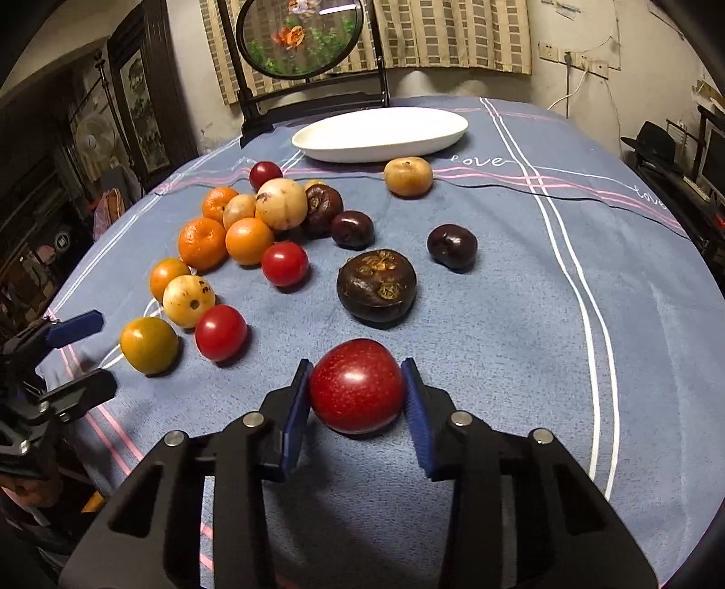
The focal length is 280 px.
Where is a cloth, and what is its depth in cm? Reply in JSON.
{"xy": [498, 317], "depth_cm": 13.7}
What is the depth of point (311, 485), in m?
0.094
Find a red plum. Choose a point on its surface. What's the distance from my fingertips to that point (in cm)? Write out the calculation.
Where the fingertips would meet: pixel (361, 372), depth ≈ 12.9 cm
Red plum: pixel (356, 386), depth ≈ 9.2 cm
Forward = object depth - fingertip depth = 9.2 - 12.9 = -3.7 cm
Right of the fingertips ≈ -0.2 cm
Down from the fingertips ≈ -0.5 cm
Straight-line distance = √(forward² + right² + down²) = √((-3.7)² + (-0.2)² + (-0.5)²) = 3.7 cm
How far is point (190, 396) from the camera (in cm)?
13.0
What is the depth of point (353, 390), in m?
0.091
